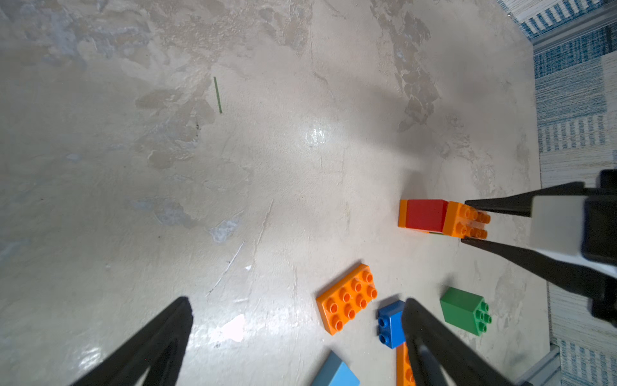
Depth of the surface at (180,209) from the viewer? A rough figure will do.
~15cm
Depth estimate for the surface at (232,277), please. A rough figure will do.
~16cm
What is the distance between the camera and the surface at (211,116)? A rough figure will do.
~16cm
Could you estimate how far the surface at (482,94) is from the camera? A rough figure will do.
~40cm
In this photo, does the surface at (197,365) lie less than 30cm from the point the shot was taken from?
Yep
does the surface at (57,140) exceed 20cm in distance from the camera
Nope
